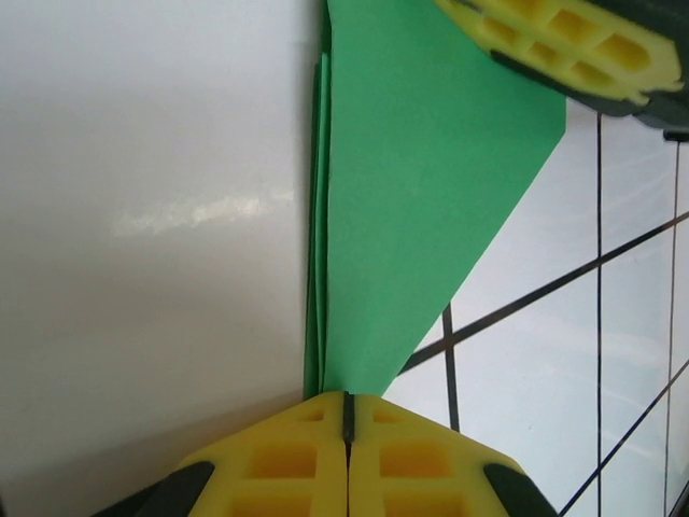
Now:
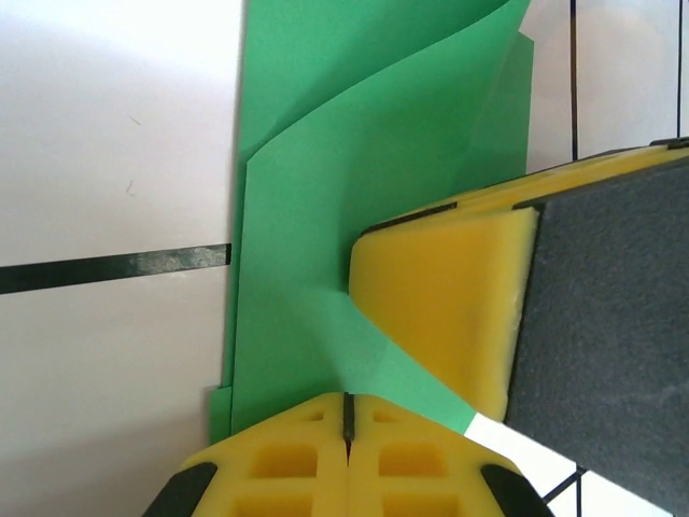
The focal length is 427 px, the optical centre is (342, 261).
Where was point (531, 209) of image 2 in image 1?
out of view
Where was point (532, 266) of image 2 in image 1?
out of view
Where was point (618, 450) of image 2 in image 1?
out of view
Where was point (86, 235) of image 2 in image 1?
out of view
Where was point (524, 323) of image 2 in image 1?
out of view
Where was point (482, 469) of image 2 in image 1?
on the gripper
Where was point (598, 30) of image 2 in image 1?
out of view
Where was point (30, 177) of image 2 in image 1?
out of view
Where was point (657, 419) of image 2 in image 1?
out of view
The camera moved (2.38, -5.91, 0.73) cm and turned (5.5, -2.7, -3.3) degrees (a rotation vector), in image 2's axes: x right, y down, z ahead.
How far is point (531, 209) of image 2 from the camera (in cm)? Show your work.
Match in image 1: out of view, so can't triangulate
Estimated depth: about 6.1 cm
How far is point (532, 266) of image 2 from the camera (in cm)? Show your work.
Match in image 1: out of view, so can't triangulate
Estimated depth: about 6.2 cm
